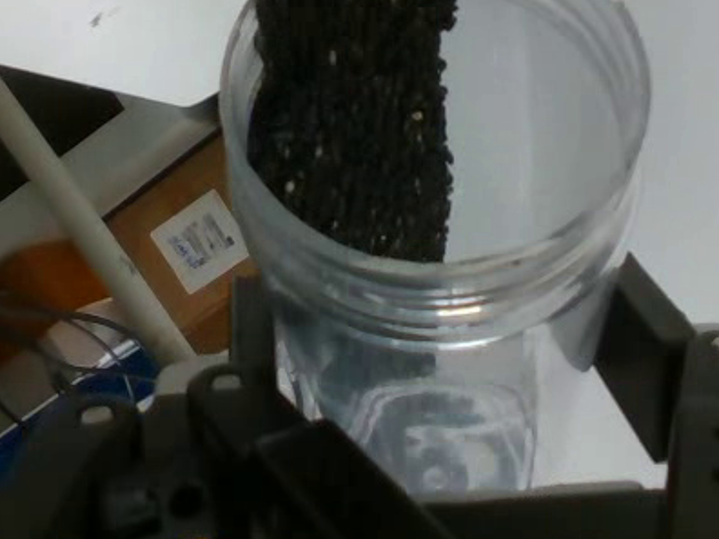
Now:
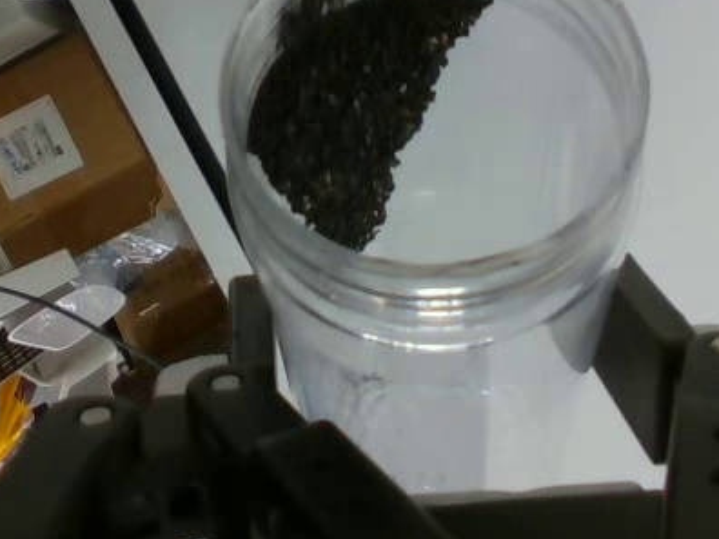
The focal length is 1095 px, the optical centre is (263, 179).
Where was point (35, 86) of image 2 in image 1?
[200, 182]
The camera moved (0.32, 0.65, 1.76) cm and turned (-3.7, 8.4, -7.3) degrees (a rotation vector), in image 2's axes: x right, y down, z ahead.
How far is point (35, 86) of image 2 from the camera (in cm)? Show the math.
Same point in image 1: (200, 182)
Lens distortion: small
Corrected for the turn = (200, 182) rotated by (3.7, -8.4, 7.3) degrees = (41, 92)
Parallax in x = 41 - 35 = 6 px, too small to triangulate
Estimated depth: about 132.8 cm
